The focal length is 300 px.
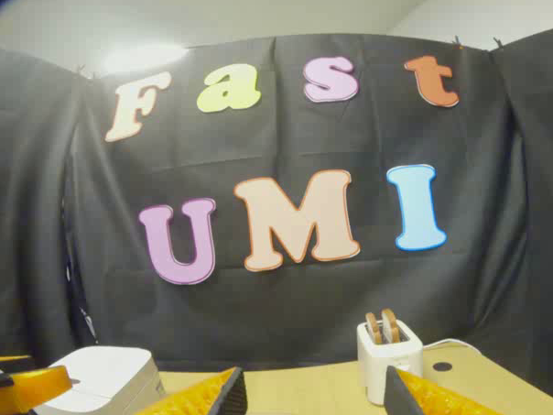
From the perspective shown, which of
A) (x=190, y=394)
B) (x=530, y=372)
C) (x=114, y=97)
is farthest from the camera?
(x=114, y=97)

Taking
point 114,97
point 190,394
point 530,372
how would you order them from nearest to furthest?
point 190,394, point 530,372, point 114,97

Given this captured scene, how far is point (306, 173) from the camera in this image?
0.924 meters

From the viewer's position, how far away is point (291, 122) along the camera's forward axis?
954 millimetres

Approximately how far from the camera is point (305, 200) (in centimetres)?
91.0

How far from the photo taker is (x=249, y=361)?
33.87 inches

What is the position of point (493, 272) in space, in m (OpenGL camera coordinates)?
(0.725, -0.220, -0.765)

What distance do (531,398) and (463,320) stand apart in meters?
0.462

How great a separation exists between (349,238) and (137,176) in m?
0.764

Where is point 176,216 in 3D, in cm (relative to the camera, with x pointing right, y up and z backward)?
(-33.2, -2.4, -93.3)

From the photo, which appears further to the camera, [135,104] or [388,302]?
[135,104]

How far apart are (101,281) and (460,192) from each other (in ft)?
4.241

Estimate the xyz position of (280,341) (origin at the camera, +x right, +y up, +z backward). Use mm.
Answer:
(3, -485, -859)

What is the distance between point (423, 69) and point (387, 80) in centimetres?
18.1

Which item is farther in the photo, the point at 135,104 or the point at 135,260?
the point at 135,104

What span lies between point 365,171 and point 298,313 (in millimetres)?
559

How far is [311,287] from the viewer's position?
87.2cm

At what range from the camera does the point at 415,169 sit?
886 mm

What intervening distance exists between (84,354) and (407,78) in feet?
4.574

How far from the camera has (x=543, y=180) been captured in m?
0.726

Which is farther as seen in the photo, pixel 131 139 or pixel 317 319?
pixel 131 139

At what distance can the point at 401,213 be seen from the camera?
869 millimetres

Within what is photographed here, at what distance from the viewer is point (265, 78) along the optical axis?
97.6 cm
